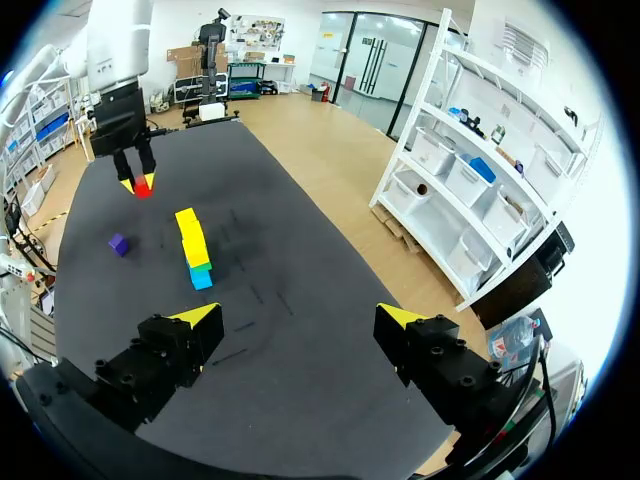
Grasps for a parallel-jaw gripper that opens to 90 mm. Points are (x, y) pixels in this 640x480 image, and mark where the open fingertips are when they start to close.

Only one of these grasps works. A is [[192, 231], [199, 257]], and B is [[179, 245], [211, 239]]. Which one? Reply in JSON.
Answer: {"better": "B", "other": "too_narrow"}

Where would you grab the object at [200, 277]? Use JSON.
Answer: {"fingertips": [[180, 248], [211, 239]]}

